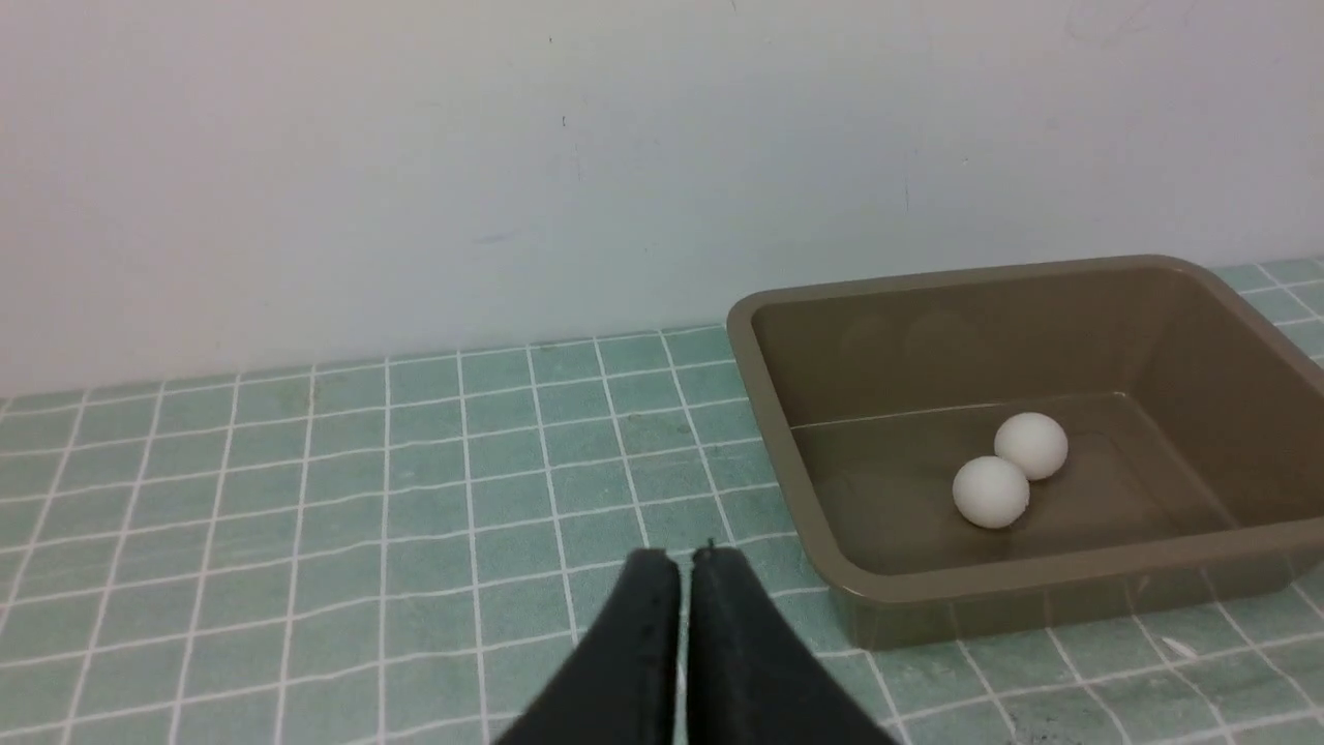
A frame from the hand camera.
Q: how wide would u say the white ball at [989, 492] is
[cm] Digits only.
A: 3.9
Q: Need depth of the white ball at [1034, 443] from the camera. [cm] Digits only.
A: 54.4
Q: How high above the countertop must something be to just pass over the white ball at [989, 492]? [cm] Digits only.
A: 3.4
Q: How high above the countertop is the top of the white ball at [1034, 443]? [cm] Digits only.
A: 3.4
